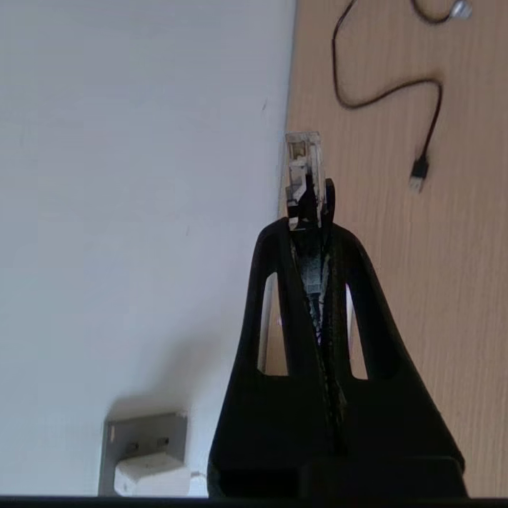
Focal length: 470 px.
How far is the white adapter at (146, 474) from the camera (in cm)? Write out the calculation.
True size: about 6.7 cm
Edges: (114, 474), (189, 474)
Size in pixels = 189 - 114 = 75 px
Depth = focal length * true size / size in pixels = 470 * 6.7 / 75 = 42.0 cm
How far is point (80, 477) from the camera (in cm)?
42.2
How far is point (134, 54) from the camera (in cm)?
44.4
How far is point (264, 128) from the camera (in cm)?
54.2
